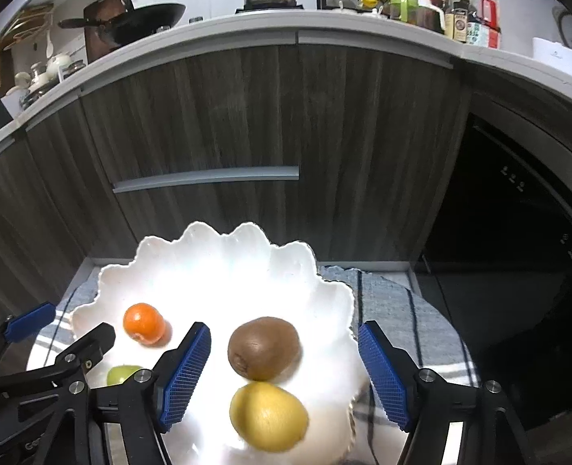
**Question:** Of the yellow fruit @ (268,416) and the white scalloped bowl @ (207,255), which sits deeper in the scene?
**Answer:** white scalloped bowl

**Question:** Tell me if the orange mandarin @ (144,324) is farther away than the brown kiwi @ (263,348).
**Answer:** Yes.

**Question:** More than 17 cm between the camera and the checked cloth @ (402,315)?
**Answer:** Yes.

**Question:** is pixel (238,97) behind the green fruit @ (117,374) depth-wise
**Answer:** Yes.

**Question:** Has pixel (313,135) got more than 120 cm of space between it and the camera?
**Answer:** No.

